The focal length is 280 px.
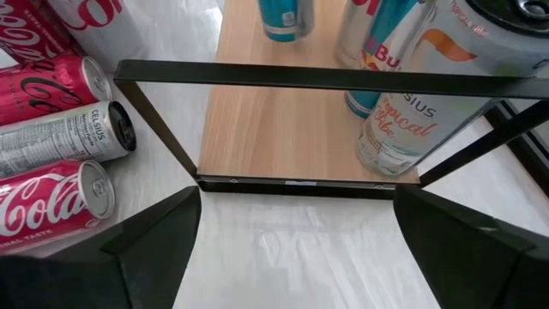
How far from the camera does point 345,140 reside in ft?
0.85

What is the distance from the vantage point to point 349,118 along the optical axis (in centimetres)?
26.9

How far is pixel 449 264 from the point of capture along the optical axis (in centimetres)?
7.9

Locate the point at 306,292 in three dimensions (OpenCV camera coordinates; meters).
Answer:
(0.030, 0.121, 0.248)

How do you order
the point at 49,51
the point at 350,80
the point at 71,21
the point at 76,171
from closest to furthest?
the point at 350,80 < the point at 76,171 < the point at 71,21 < the point at 49,51

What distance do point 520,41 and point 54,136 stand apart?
32.8 centimetres

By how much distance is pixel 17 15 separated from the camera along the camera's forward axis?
260mm

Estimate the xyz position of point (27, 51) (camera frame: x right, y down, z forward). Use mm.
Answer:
(-253, -108, 288)

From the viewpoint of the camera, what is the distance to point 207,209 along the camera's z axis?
0.28 m

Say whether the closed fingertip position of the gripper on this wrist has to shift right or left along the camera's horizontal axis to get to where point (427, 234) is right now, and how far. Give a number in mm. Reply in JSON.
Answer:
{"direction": "right", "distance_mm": 38}

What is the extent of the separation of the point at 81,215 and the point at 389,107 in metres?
0.24

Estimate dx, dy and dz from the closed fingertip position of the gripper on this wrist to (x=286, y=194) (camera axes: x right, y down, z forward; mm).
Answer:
(3, 21, 176)

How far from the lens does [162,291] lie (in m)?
0.08

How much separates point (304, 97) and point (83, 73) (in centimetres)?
22.1

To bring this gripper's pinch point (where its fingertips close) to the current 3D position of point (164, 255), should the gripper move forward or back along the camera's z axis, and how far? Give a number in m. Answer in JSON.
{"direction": "back", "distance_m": 0.032}

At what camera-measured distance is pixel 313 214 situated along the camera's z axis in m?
0.28

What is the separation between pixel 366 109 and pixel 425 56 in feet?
0.39

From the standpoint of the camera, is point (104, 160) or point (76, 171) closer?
point (76, 171)

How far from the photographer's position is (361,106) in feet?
0.86

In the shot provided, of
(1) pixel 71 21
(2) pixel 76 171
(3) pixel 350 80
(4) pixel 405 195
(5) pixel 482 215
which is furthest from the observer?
(1) pixel 71 21

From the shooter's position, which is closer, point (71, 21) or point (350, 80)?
point (350, 80)

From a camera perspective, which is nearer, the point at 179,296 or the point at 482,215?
the point at 482,215

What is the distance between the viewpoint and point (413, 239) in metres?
0.10

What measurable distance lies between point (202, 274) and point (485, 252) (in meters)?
0.23

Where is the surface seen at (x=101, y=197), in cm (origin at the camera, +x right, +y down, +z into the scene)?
(-15.3, 3.8, 25.0)

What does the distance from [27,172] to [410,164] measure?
31.1cm

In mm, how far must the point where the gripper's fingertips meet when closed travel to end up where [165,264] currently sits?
52
